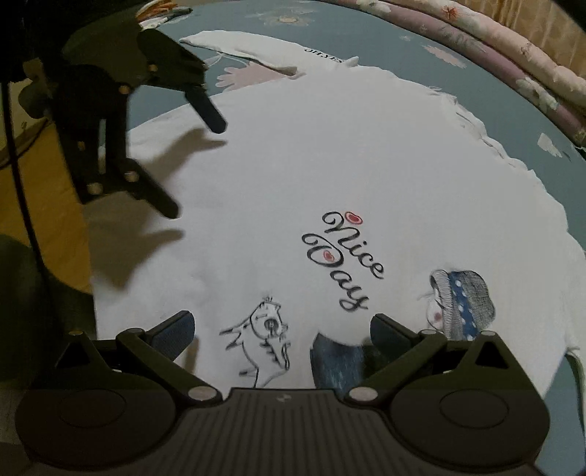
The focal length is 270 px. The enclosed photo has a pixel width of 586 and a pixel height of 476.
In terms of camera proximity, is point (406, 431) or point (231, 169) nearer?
point (406, 431)

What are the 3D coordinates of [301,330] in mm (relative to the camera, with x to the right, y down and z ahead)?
(9, 49, 165)

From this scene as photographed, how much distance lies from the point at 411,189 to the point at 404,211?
1.21 inches

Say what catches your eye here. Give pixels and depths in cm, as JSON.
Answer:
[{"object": "blue dotted headscarf", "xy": [458, 300], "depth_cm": 17.6}, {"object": "line-drawn bird", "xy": [264, 341], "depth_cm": 16.1}, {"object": "teal bedsheet", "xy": [487, 95], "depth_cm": 42.4}]

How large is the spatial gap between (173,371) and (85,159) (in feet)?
0.344

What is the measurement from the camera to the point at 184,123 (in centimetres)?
27.5

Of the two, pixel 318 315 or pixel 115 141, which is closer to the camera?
pixel 115 141

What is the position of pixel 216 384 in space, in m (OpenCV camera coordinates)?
(-0.042, 0.079, 0.146)

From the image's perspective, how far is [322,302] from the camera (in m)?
0.175

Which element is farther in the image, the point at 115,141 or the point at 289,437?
the point at 115,141

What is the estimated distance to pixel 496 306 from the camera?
17.3 cm

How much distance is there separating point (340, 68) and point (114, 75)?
38.0 centimetres

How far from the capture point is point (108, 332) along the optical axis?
0.509 feet

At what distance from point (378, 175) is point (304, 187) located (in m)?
0.073

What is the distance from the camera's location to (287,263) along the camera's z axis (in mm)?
189

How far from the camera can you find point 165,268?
183mm

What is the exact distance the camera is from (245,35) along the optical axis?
478 millimetres

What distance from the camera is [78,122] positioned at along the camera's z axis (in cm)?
9.4
